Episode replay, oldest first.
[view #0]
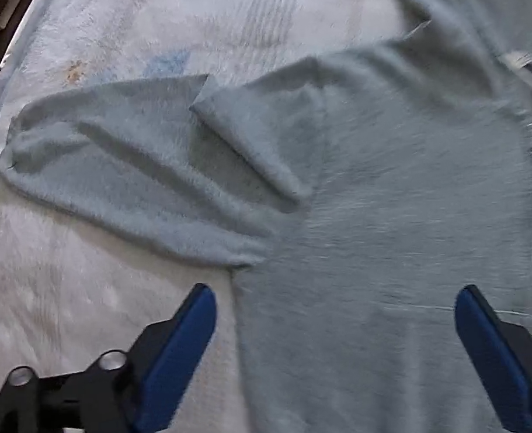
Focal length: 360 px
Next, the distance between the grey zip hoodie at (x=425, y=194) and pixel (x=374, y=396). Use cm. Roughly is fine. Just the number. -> 16
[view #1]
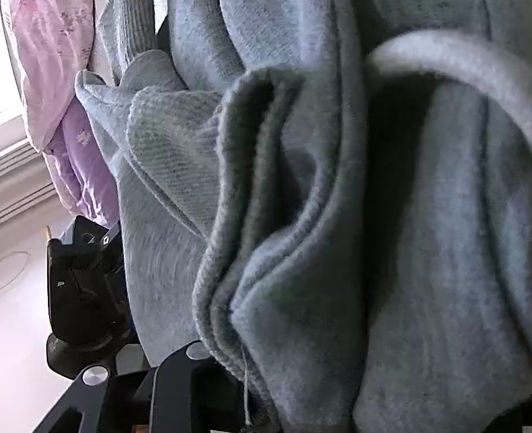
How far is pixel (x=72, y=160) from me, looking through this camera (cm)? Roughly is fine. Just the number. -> 78
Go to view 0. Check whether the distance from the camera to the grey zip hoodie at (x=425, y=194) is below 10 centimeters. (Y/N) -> N
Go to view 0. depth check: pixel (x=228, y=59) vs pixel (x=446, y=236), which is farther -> pixel (x=228, y=59)
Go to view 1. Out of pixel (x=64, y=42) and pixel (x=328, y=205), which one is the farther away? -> pixel (x=64, y=42)
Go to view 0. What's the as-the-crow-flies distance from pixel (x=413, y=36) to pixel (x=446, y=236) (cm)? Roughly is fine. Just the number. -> 18
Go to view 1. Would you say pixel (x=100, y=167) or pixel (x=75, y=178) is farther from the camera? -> pixel (x=75, y=178)
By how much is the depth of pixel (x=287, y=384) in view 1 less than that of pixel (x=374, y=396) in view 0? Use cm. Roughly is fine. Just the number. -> 16
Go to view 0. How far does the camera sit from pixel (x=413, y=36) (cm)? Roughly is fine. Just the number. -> 27
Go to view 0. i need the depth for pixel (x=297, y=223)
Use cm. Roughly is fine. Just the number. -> 28
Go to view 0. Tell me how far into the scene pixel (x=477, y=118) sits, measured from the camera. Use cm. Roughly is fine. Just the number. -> 25
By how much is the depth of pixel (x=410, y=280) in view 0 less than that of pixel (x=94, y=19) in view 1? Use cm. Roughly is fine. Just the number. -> 21
